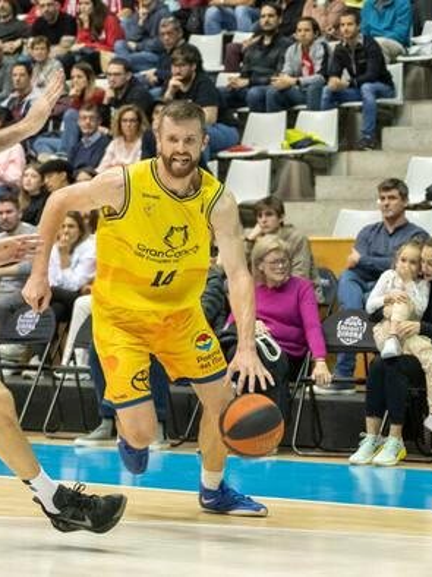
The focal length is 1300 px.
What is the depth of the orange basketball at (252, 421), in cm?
518.8
